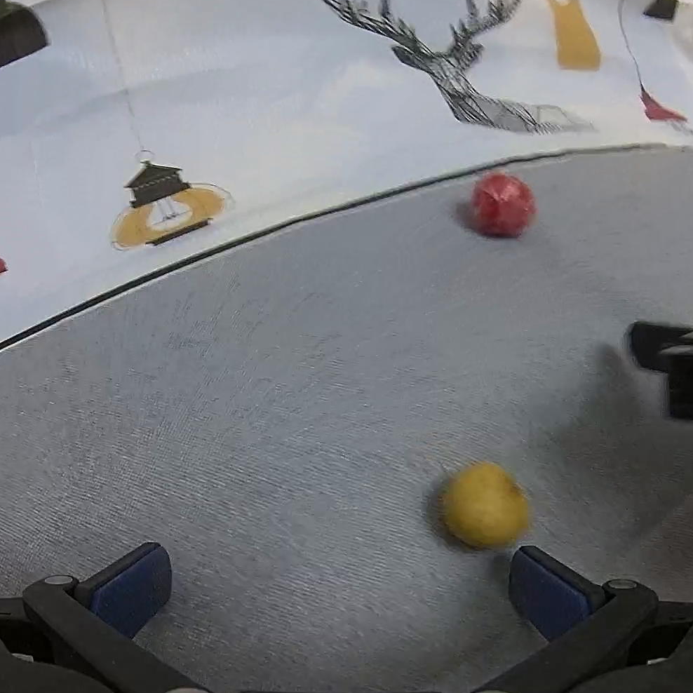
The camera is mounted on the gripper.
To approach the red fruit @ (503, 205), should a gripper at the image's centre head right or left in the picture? right
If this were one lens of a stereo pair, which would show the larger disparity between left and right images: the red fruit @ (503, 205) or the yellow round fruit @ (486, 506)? the yellow round fruit
